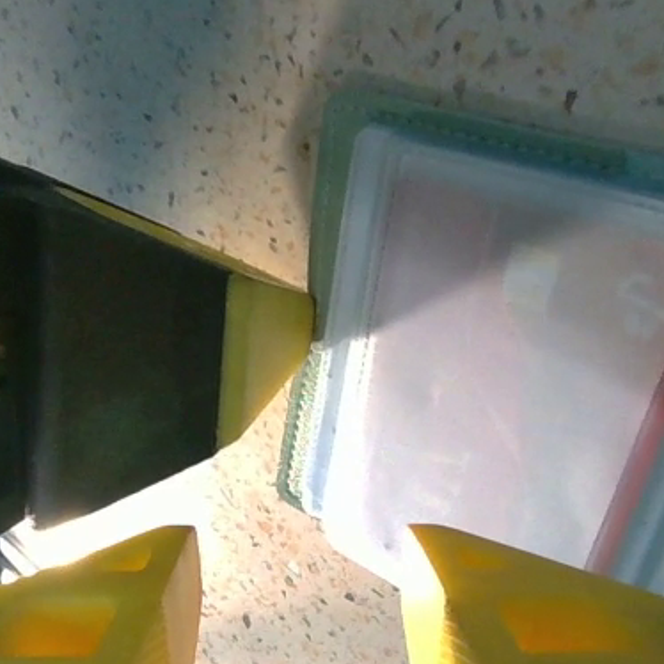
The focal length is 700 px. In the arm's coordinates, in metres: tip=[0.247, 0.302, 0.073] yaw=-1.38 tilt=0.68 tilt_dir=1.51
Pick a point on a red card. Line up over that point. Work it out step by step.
Red card: pixel (519, 384)
Where the gripper would land: (467, 417)
Offset right in the image ~ 0.009 m
Offset up in the image ~ 0.009 m
Image right, in the arm's axes = (cos(yaw), sin(yaw)) = (cos(-1.38), sin(-1.38)) = (0.190, -0.982)
Image up, in the arm's axes = (-sin(yaw), cos(yaw)) = (0.982, 0.190)
Move = offset right * image right + offset up * image up = 0.009 * (0.190, -0.982) + 0.009 * (0.982, 0.190) = (0.011, -0.007) m
New position = tip + move = (0.247, 0.302) + (0.011, -0.007) = (0.258, 0.295) m
Length of the move = sqrt(0.011**2 + (-0.007)**2) = 0.013 m
Lined up before the move (within 0.02 m)? 0.013 < 0.02, so yes
